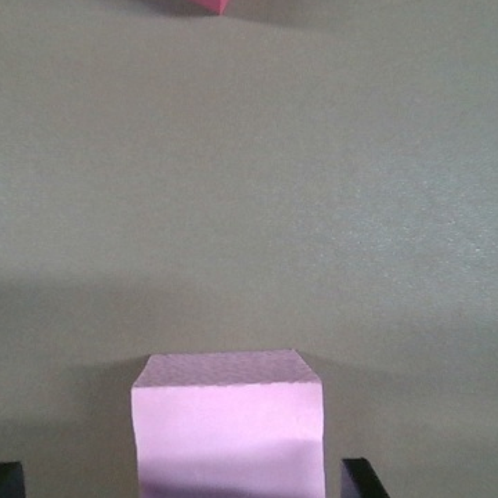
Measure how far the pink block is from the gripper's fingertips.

14mm

